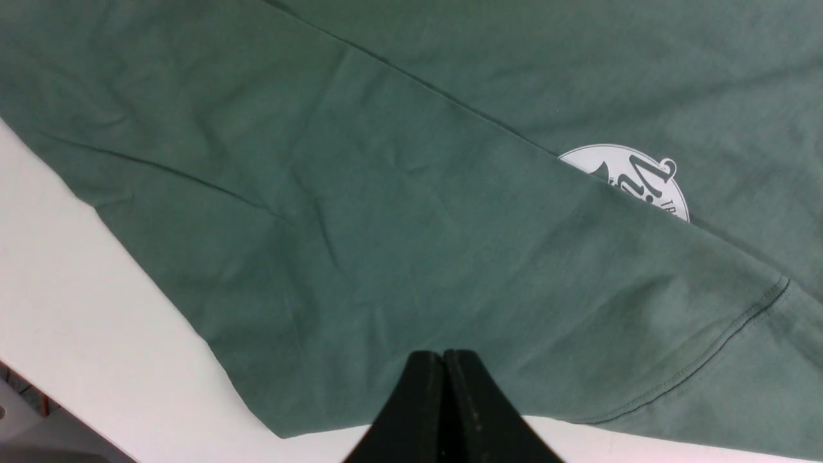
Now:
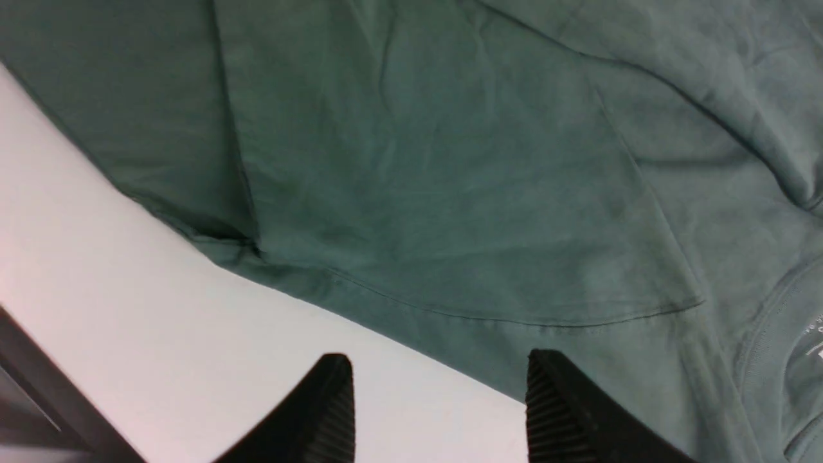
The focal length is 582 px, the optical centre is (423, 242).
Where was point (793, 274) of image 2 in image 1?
out of view
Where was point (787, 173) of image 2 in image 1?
out of view
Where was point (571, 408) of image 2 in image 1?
on the gripper
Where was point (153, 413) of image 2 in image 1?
out of view
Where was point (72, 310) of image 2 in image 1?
[138, 409]
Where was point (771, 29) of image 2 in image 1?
out of view
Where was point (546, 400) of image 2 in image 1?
on the gripper
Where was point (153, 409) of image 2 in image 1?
out of view
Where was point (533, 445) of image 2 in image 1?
on the gripper
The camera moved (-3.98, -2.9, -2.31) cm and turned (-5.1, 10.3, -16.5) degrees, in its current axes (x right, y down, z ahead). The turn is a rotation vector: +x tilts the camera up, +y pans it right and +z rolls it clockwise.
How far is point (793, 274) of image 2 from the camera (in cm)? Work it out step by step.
Same point in image 1: out of view, so can't triangulate
Depth ~ 33.9 cm
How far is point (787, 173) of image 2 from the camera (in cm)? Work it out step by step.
Same point in image 1: out of view, so can't triangulate
Depth ~ 34.1 cm
